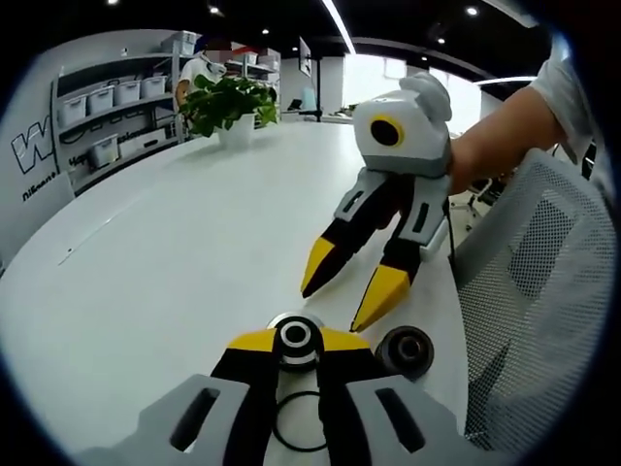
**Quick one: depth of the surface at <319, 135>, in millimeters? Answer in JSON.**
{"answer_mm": 903}

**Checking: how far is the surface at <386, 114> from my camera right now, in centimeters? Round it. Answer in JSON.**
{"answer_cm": 11}

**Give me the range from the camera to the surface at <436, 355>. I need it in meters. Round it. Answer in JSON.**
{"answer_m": 0.12}

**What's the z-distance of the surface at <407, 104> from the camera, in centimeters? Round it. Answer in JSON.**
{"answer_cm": 10}

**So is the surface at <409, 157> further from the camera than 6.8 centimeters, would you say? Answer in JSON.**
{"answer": true}

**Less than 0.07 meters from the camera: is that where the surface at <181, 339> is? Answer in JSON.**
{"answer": false}

